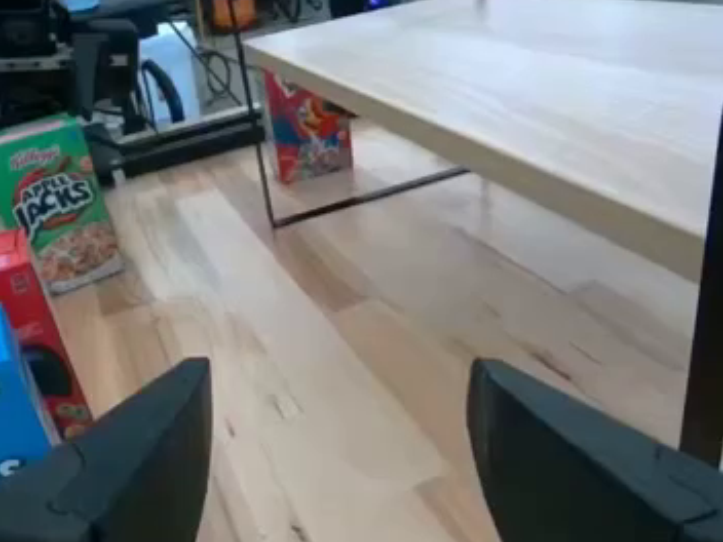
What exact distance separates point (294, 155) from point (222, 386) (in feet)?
1.048

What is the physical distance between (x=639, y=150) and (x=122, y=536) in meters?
0.188

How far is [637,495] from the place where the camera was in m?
0.066

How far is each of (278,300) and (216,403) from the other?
3.96 inches

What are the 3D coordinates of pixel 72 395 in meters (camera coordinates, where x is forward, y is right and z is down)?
(0.298, -0.137, 0.059)

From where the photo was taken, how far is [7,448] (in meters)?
0.208

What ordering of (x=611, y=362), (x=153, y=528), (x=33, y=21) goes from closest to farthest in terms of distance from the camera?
(x=153, y=528) → (x=611, y=362) → (x=33, y=21)

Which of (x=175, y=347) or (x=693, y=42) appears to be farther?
(x=175, y=347)

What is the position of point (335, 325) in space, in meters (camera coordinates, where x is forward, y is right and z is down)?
(0.399, -0.017, 0.033)

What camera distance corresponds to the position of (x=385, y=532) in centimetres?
27.1

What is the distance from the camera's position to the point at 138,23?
129.1 cm

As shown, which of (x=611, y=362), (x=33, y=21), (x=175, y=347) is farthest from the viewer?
(x=33, y=21)

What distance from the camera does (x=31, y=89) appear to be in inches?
20.10

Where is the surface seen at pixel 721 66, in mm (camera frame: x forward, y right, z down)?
(274, 138, -79)

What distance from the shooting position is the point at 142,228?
54.4 centimetres

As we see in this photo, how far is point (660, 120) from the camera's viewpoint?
0.228 meters

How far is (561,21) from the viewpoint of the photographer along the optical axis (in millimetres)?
387

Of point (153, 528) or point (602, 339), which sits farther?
point (602, 339)

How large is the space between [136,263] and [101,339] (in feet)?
0.320

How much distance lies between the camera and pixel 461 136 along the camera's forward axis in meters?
0.237

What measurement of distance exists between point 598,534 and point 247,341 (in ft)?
1.092

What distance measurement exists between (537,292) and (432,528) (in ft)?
0.615

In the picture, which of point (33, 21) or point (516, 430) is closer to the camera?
point (516, 430)
